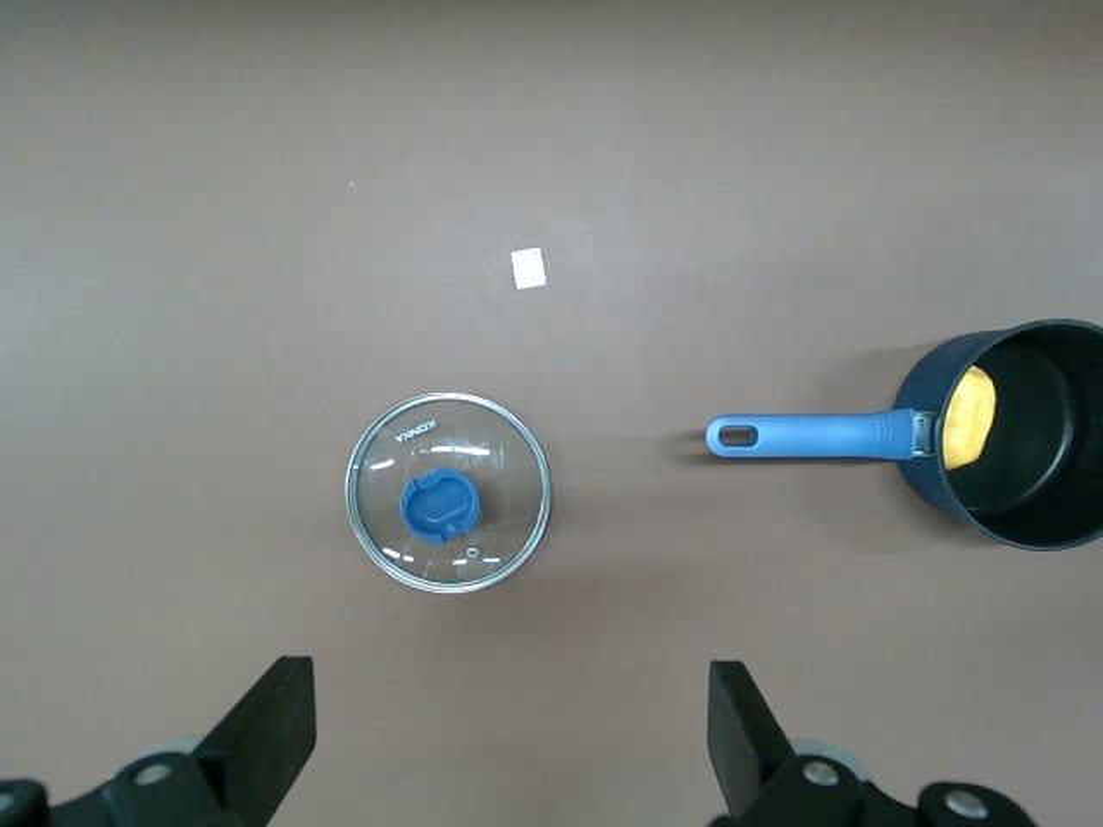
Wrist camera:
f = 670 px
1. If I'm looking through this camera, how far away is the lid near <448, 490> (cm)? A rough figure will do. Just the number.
51
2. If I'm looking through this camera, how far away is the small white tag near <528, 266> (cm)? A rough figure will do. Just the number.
55
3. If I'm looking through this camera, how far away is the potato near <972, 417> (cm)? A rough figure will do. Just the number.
52
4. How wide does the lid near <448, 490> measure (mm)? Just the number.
172
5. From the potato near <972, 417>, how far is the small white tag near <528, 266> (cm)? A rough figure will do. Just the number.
37
